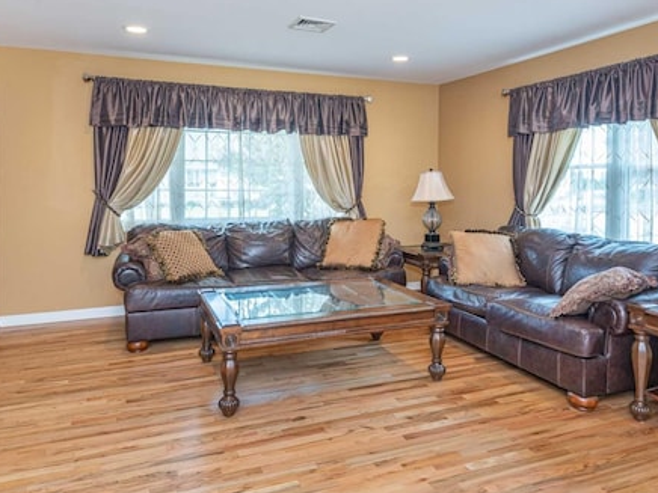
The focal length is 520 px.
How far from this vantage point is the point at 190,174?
17.0 ft

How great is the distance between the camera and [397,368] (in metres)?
3.66

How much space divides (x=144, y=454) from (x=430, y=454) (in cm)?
135

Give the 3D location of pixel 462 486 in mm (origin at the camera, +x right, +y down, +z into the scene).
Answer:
(568, 1013, 2263)

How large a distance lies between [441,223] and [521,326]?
2648 mm

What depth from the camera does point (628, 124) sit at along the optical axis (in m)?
3.93

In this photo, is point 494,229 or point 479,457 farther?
point 494,229

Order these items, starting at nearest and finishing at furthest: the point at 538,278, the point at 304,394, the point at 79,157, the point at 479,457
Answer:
the point at 479,457
the point at 304,394
the point at 538,278
the point at 79,157

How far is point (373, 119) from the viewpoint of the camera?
19.2ft

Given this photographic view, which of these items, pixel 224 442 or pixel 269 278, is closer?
pixel 224 442

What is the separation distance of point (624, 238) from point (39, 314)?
5037mm

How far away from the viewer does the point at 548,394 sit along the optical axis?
3.20 meters

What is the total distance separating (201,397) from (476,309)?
1.99m

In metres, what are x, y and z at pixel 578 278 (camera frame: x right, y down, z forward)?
(1.78, 0.22, 3.69)

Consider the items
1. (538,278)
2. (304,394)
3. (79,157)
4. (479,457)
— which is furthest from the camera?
(79,157)

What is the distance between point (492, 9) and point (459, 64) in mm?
1637

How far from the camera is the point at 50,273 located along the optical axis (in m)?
4.85

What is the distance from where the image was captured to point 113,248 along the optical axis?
16.2ft

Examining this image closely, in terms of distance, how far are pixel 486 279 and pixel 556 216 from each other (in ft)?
3.68

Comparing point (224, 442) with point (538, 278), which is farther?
point (538, 278)

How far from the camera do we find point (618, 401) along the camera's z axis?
3.08 meters

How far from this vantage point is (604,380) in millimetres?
2966

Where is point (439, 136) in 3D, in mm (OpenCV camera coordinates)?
(1332, -1327, 6170)
